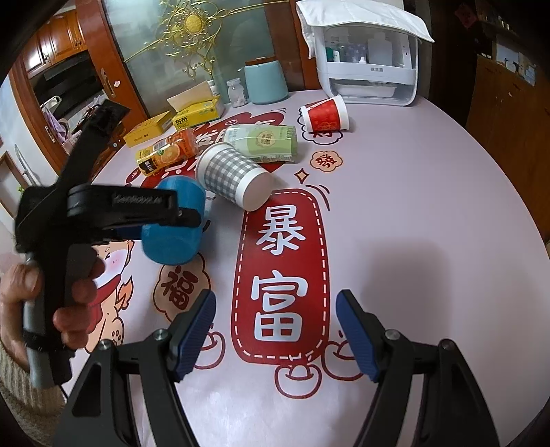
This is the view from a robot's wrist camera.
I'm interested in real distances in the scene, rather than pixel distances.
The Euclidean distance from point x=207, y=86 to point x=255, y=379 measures 62.8cm.
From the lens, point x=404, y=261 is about 19.1cm away.
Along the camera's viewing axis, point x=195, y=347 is 8.3cm out.
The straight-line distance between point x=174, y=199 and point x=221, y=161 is 11.7cm.
